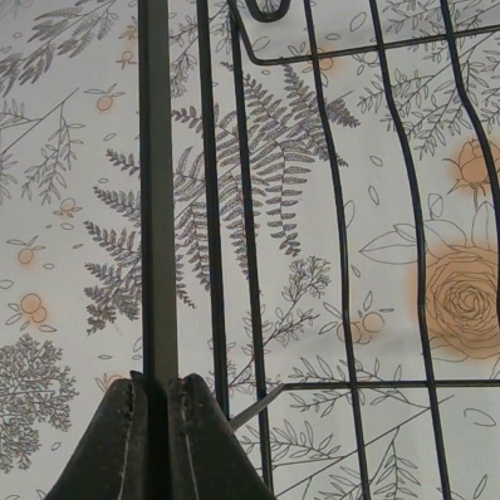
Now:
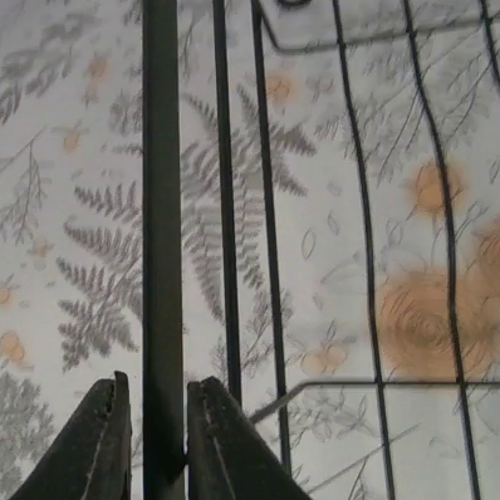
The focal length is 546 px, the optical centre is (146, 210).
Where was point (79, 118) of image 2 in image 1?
[115, 80]
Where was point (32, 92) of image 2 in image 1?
[64, 52]
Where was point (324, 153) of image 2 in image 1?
[367, 125]
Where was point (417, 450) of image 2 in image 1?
[453, 417]
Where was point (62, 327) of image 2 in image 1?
[88, 290]
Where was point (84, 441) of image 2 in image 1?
on the gripper
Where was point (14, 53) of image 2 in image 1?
[47, 13]
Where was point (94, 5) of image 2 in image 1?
out of view
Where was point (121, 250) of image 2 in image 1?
hidden
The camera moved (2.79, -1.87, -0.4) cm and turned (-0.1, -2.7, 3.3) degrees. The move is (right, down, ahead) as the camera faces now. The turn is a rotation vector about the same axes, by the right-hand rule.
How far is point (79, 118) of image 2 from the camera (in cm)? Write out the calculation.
Same point in image 1: (115, 80)
Lens distortion: small
Corrected for the turn = (115, 80) rotated by (0.1, 2.7, -3.3) degrees = (133, 80)
Parallax in x = 133 - 79 = 54 px
Pixels from centre = 133 - 146 = -13 px
Depth = (focal length × move right - pixels from centre × move ahead) / parallax = (546 × 2.79 - (-13) × (-0.4)) / 54 = (1523.34 - 5.2) / 54 = 1518.14 / 54 = 28.1 cm
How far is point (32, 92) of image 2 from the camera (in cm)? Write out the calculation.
Same point in image 1: (64, 52)
Lens distortion: small
Corrected for the turn = (64, 52) rotated by (0.1, 2.7, -3.3) degrees = (81, 56)
Parallax in x = 81 - 32 = 49 px
Pixels from centre = 81 - 146 = -65 px
Depth = (focal length × move right - pixels from centre × move ahead) / parallax = (546 × 2.79 - (-65) × (-0.4)) / 49 = (1523.34 - 26) / 49 = 1497.34 / 49 = 30.6 cm
